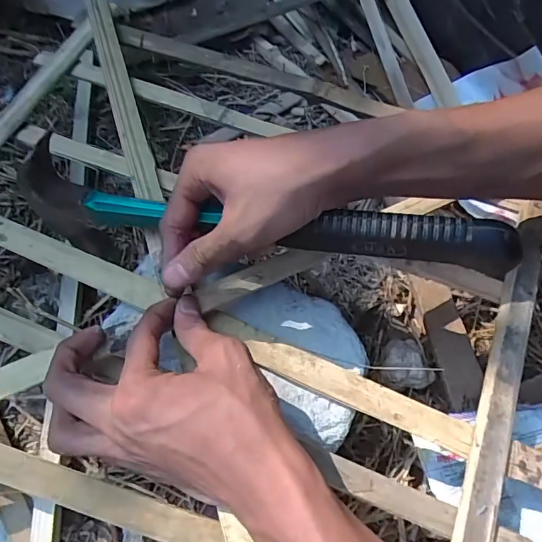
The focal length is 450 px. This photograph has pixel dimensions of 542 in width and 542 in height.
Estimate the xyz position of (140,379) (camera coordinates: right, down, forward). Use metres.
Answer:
(-0.068, 0.057, 0.237)

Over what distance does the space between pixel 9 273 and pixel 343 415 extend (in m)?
0.321

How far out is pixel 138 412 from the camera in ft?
0.743

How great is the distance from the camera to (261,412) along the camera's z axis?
9.18 inches

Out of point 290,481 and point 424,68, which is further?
point 424,68

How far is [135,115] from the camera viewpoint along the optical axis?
392 mm

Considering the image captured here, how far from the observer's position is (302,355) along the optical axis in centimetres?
32.1

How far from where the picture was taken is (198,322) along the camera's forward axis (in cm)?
28.8

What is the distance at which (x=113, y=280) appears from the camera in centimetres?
33.8

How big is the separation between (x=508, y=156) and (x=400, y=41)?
37.3 cm

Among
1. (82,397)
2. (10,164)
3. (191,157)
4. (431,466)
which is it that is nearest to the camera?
(82,397)

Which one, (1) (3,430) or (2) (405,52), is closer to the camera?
(1) (3,430)

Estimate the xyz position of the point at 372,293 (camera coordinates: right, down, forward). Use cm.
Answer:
(10.2, 2.2, 45.1)

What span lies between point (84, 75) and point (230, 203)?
0.884ft

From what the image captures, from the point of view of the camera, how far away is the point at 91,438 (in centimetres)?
25.3

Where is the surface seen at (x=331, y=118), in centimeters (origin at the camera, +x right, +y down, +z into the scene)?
(7.3, -18.5, 54.6)

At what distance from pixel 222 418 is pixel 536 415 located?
27.8 cm

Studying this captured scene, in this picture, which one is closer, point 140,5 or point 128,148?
point 128,148

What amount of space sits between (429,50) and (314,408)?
1.567 ft

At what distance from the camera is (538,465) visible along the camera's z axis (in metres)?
0.298

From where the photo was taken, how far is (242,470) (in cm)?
22.1

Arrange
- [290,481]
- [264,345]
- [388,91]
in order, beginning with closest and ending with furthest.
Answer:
[290,481] → [264,345] → [388,91]

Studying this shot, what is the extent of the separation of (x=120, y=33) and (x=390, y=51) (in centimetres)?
32.6
